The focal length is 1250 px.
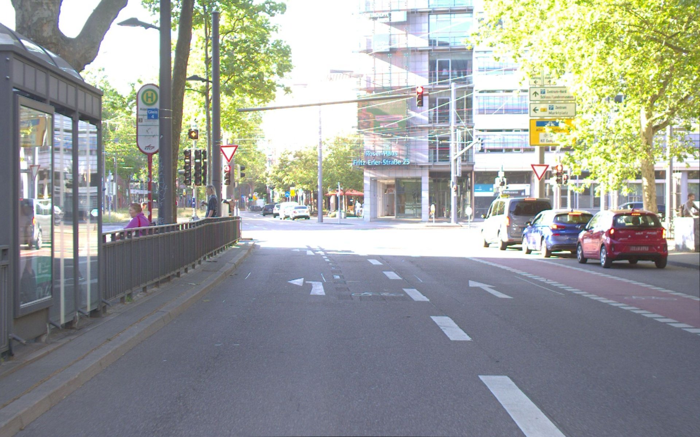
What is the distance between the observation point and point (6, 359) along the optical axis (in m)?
10.0

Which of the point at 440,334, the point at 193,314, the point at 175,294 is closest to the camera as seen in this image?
the point at 440,334

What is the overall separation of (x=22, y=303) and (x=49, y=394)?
4.73ft

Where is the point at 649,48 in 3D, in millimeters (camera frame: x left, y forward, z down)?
(-9557, 39550, -5217)

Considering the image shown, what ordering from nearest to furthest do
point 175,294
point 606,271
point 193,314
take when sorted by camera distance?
point 193,314
point 175,294
point 606,271

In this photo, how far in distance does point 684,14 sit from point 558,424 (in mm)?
31201

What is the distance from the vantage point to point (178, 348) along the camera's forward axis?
13072mm

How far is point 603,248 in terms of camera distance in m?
32.7

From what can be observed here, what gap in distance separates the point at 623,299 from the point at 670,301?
0.78 meters

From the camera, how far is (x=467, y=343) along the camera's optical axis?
45.8ft

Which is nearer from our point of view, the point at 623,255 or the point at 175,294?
the point at 175,294

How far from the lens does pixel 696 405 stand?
32.4 feet

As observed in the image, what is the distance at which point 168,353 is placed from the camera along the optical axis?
493 inches

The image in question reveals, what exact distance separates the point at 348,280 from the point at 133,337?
41.6 ft

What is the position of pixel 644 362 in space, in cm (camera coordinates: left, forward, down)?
(-299, 1257, 149)

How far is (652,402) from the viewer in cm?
1004

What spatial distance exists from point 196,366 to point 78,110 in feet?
9.84

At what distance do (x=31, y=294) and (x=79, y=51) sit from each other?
6.46m

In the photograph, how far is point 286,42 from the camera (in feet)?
128

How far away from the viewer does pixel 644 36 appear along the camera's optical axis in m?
39.8

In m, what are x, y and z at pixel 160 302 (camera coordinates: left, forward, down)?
(2.58, 17.23, 1.22)

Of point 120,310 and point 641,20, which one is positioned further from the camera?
point 641,20

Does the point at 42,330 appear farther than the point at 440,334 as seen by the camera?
No
